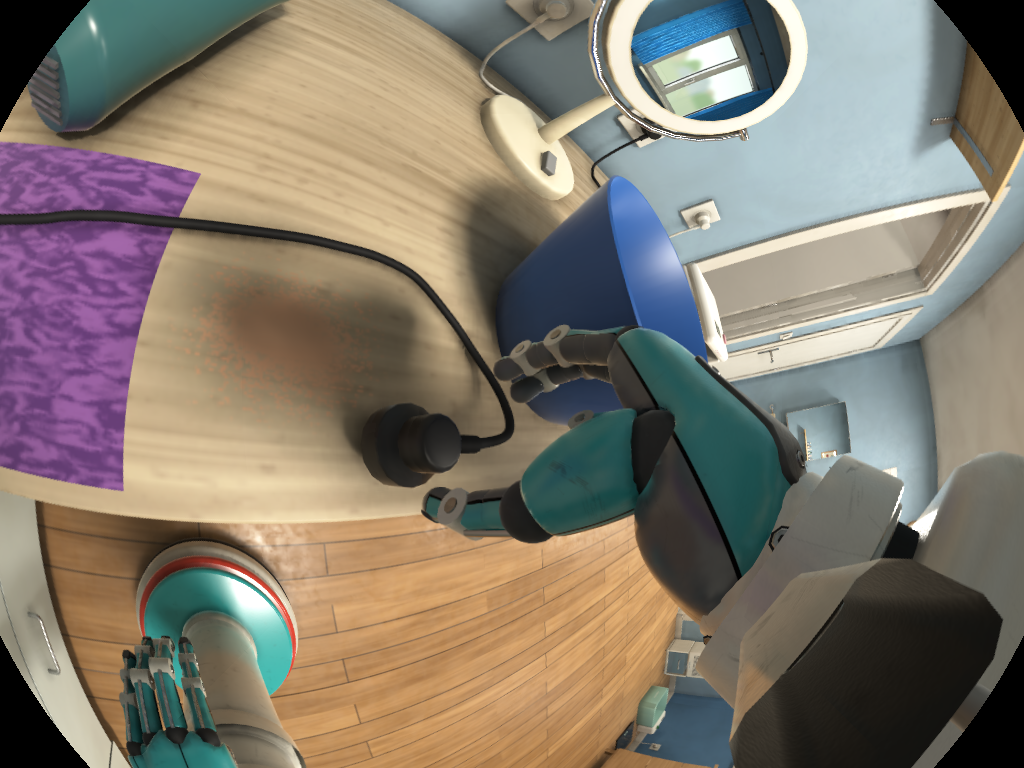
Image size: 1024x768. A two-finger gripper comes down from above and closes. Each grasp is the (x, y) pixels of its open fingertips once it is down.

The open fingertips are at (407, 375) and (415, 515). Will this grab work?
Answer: Yes

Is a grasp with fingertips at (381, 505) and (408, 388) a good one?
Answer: Yes

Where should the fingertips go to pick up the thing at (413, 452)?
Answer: [[388, 381], [402, 510]]

